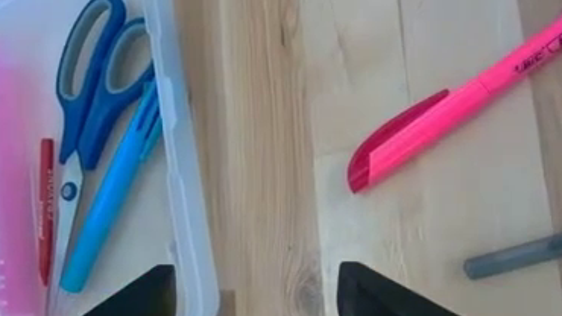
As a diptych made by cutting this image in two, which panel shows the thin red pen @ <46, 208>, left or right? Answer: left
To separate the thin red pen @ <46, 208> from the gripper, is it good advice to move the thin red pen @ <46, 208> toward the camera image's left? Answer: yes
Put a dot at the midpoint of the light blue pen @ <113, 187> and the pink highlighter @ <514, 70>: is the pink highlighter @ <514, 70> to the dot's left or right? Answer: right
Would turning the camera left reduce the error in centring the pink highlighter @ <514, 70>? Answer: no
